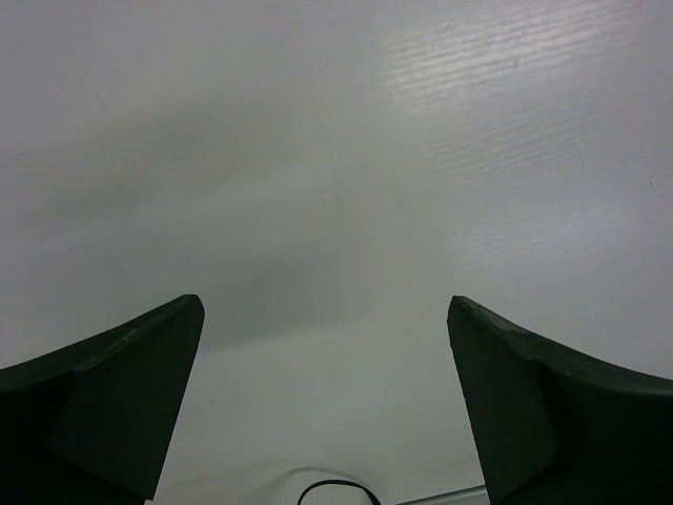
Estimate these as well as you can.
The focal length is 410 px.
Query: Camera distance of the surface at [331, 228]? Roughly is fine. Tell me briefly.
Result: 263mm, roughly.
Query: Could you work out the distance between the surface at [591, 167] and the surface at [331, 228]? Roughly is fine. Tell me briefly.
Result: approx 166mm
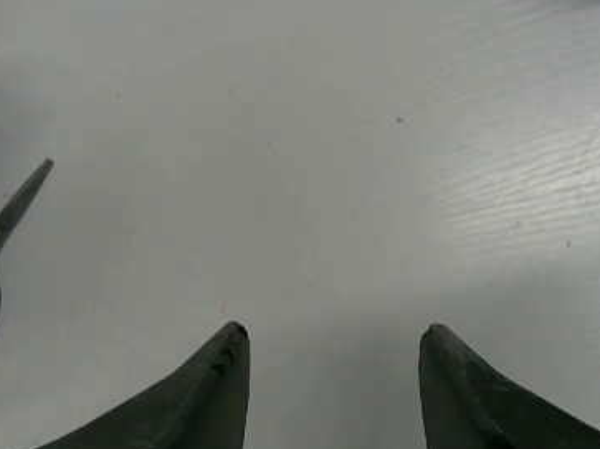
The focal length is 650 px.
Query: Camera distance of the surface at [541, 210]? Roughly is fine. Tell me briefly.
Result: 252mm, roughly.
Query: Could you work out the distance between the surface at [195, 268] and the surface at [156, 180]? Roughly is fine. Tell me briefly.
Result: approx 45mm
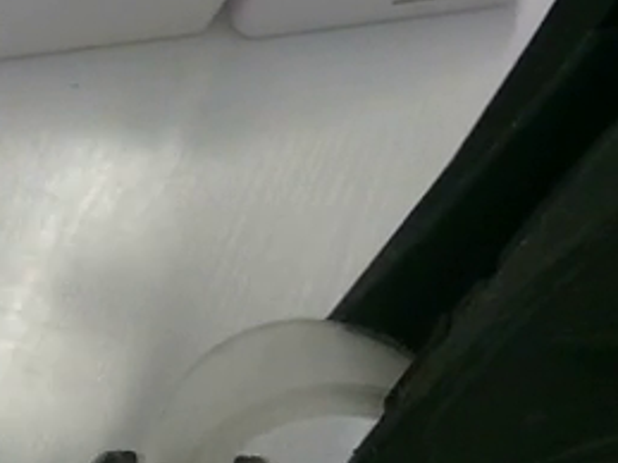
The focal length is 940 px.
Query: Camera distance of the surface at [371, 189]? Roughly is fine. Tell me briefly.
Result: 404mm, roughly.
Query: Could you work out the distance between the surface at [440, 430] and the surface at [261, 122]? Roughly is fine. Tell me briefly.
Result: approx 280mm
